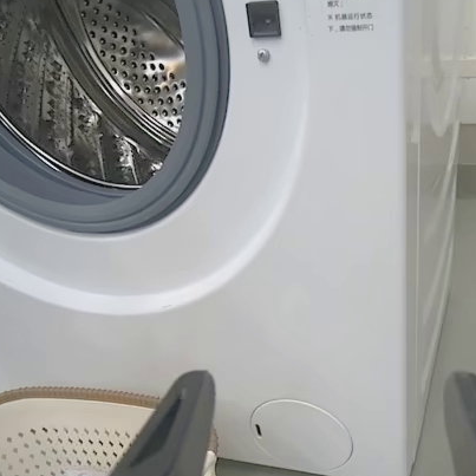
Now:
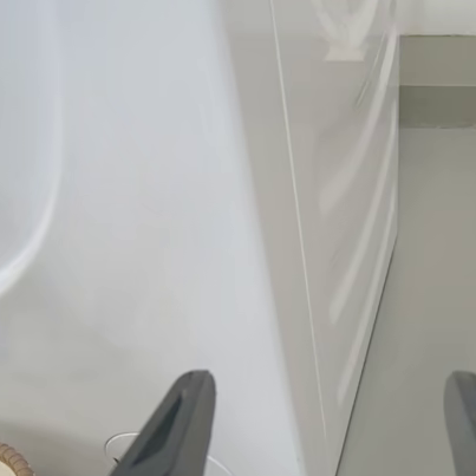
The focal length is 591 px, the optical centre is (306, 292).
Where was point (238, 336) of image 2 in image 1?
[377, 316]
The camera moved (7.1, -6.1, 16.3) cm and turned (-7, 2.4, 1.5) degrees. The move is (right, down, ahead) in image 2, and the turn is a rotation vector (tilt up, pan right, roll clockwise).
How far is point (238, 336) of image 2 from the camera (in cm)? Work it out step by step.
Match in image 1: (377, 316)
Lens distortion: small
Without the rotation = (377, 316) rotated by (7, -2.4, -1.5) degrees = (352, 242)
Disparity in x = 352 - 238 = 114 px
Pixels from centre = 352 - 306 = 46 px
Depth = (focal length * move right - pixels from centre * move ahead) / disparity = (591 * 7.1 - 46 * 16.3) / 114 = (4196.1 - 749.8) / 114 = 3446.3 / 114 = 30.2 cm
